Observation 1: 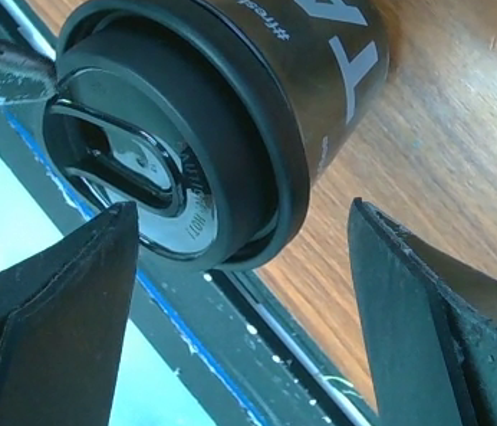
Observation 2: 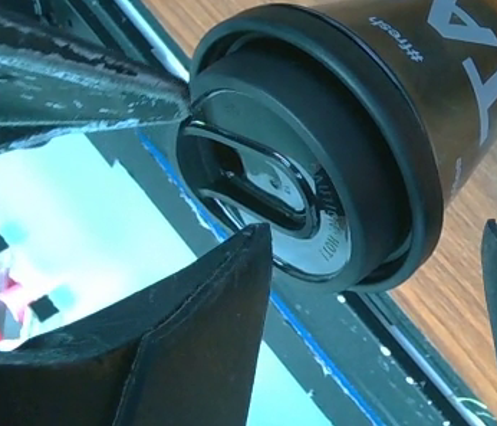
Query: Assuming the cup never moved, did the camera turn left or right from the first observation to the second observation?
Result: left
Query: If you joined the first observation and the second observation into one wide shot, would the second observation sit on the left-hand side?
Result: yes
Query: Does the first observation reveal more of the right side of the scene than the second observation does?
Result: yes
